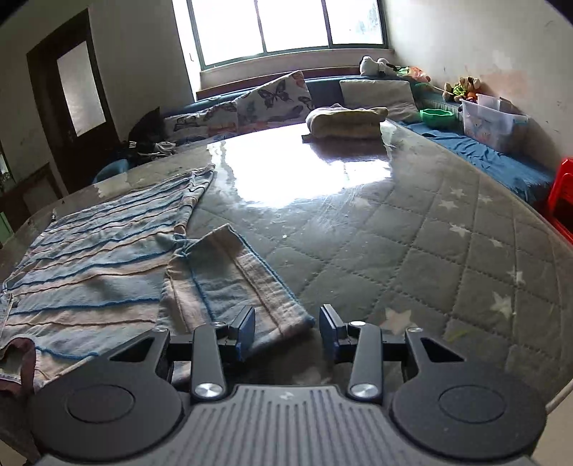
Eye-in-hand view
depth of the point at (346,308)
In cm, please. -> ~17.8 centimetres
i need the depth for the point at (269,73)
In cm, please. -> ~227.5 centimetres
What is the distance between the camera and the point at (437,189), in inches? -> ~11.1 inches
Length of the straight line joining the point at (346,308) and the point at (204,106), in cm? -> ~210.6 centimetres
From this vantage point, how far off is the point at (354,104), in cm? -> ~179.6 centimetres
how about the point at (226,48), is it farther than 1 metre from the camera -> yes
